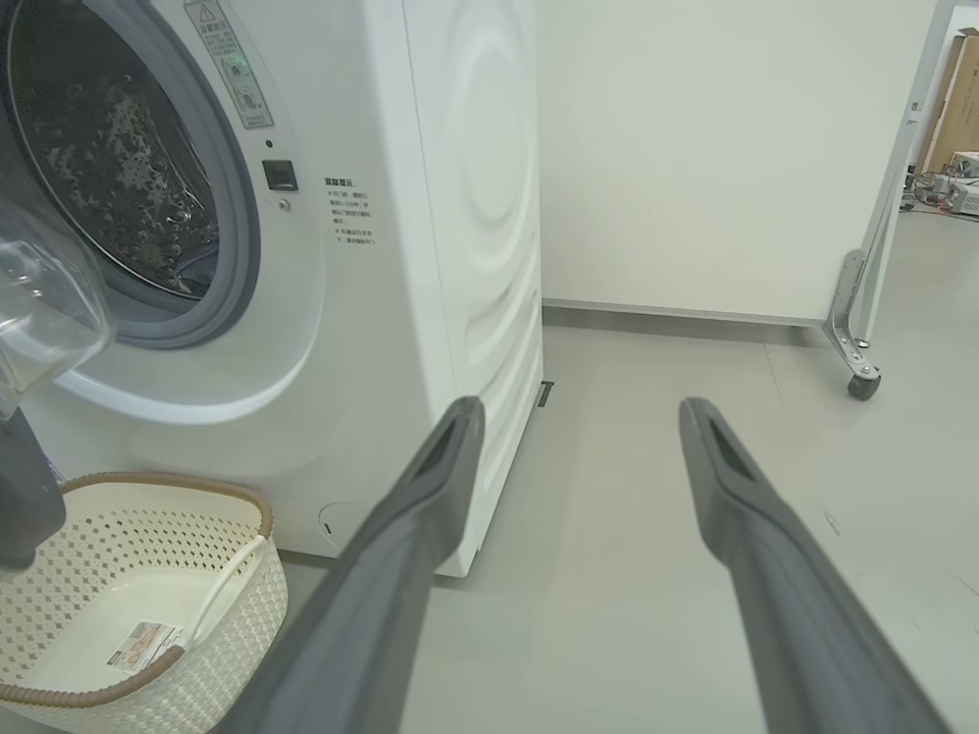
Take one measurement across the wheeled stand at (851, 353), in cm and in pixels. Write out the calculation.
Physical size ≈ 26.9 cm
Edges: (842, 268), (857, 399)
Apparent size = √((857 - 842)² + (399 - 268)²) = 132 px
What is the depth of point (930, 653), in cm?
54.1
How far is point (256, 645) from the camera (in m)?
0.498
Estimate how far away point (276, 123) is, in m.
0.341
